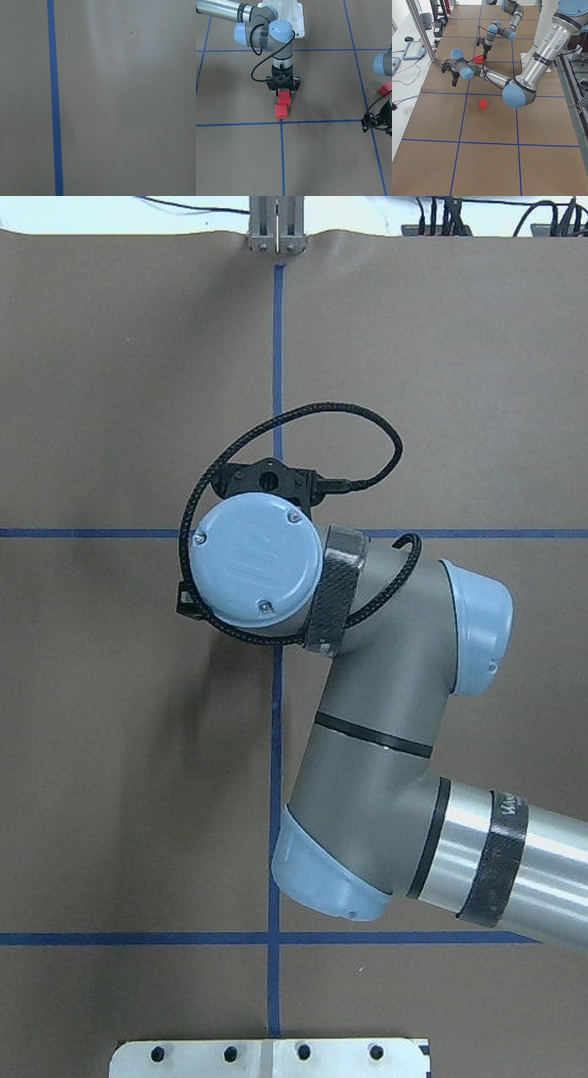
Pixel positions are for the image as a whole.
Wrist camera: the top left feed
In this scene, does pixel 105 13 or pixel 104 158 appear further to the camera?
pixel 105 13

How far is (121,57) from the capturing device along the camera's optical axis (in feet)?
0.937

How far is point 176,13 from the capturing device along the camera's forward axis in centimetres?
31.4

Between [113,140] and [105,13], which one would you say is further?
[105,13]

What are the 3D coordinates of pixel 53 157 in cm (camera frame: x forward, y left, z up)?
(24.5, 5.8, -7.7)

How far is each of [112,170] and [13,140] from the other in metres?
0.135

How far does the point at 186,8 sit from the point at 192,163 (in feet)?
0.803

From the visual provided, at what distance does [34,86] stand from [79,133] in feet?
0.296

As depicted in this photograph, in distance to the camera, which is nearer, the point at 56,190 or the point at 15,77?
the point at 56,190

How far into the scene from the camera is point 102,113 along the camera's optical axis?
0.263 meters

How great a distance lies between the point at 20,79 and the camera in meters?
0.259

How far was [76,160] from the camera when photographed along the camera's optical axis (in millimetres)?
247

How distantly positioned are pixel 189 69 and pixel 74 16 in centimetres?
19.4

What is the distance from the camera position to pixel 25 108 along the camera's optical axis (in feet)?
0.824

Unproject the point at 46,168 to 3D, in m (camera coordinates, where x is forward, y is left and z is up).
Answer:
(0.241, 0.066, -0.091)

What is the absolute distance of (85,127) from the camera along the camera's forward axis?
25.6 centimetres

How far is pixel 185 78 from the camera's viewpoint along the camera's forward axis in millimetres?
291
